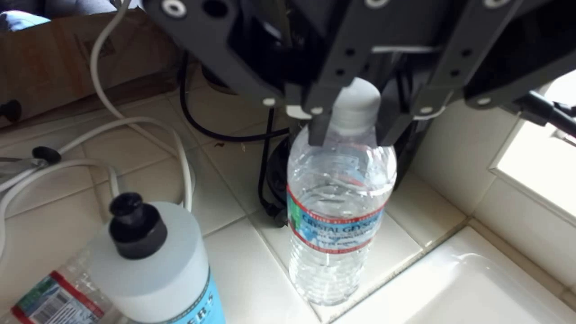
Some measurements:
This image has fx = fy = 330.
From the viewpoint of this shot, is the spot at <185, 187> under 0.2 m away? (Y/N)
N
